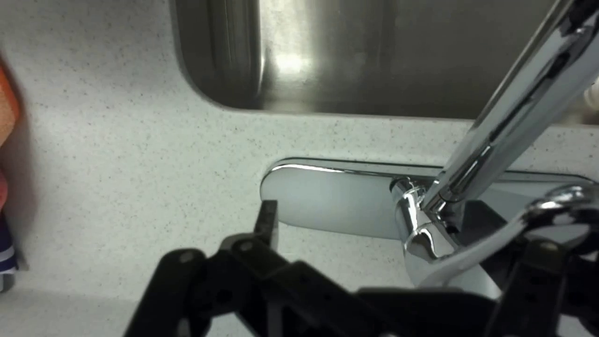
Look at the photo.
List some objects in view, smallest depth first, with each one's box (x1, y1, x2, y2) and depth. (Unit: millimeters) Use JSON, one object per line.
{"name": "chrome faucet", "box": [261, 0, 599, 297], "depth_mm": 207}
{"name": "orange sponge", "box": [0, 66, 20, 145], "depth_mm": 271}
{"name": "dark blue striped cloth", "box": [0, 213, 17, 275], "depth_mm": 337}
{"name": "stainless steel sink", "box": [174, 0, 553, 119], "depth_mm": 367}

